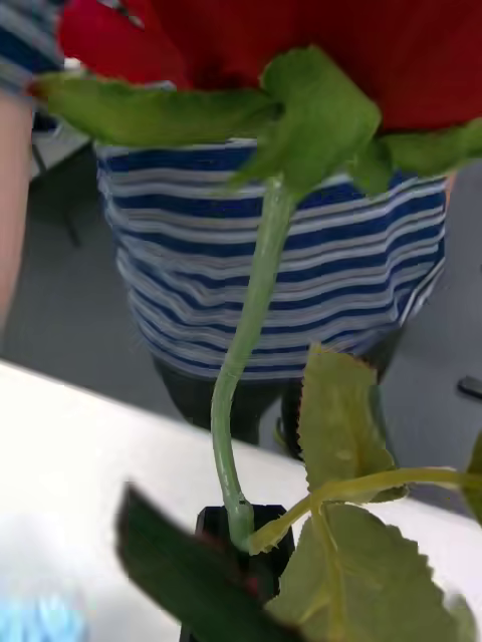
Is it the spot at (24, 316) or the spot at (243, 470) that's closer to the camera? Tell me briefly.
The spot at (243, 470), by the look of it.
The spot at (422, 549) and the spot at (64, 427): which of them is farther from the lens? Tell me briefly.
The spot at (64, 427) sits farther back.
Give me the difference in range between the spot at (54, 155) and the spot at (100, 498), the first being farther. Tell me briefly.
Looks like 1981 mm.
I need to know: is the spot at (61, 576) over 300 mm from the camera? (Y/N)
Y
Any idea how far the spot at (422, 549) is from the spot at (24, 316)? Tell me briefly.
About 1783 mm.
need distance the spot at (54, 155) to the spot at (100, 498)
Tell me briefly.
2537 mm or so.
how far is it the spot at (243, 470) to the spot at (64, 427)
Tell me briefly.
Best guess: 253 mm.
